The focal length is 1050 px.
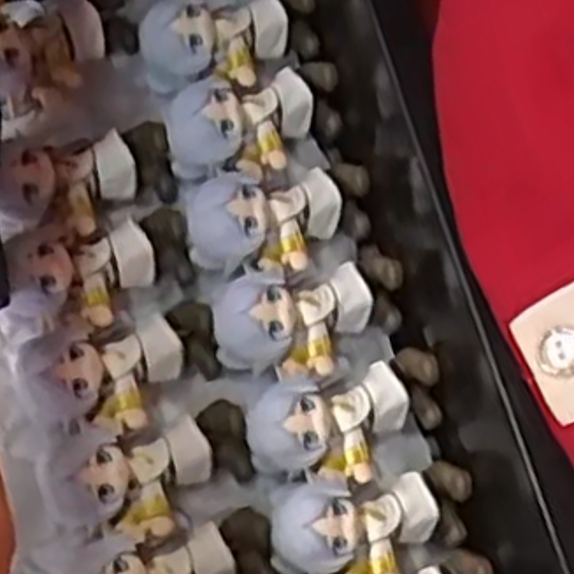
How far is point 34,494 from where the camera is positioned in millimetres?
331

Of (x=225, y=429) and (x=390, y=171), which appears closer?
(x=225, y=429)

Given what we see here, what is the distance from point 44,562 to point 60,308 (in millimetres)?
80

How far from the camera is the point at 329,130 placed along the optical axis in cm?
37.9

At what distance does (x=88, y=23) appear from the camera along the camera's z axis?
14.57 inches

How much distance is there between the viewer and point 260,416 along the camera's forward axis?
312 millimetres

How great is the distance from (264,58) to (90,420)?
0.14 m

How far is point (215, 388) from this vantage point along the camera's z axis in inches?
13.50

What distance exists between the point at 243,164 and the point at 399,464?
0.368ft

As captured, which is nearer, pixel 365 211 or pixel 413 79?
pixel 413 79

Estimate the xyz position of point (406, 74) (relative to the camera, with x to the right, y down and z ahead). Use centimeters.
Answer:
(3.5, -6.1, 31.2)

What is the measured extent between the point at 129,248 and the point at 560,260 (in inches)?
5.46

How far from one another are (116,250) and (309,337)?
0.07 meters

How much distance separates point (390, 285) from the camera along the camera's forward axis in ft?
1.14

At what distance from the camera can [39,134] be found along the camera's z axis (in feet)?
1.21

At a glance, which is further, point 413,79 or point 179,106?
point 179,106

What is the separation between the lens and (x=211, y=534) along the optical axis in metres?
0.31

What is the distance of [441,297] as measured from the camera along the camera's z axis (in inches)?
13.90

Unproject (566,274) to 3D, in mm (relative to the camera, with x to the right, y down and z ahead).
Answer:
(71, -3, 271)

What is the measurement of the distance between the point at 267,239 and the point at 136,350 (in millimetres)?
57

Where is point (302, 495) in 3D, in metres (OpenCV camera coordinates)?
(0.005, 0.061, 0.304)
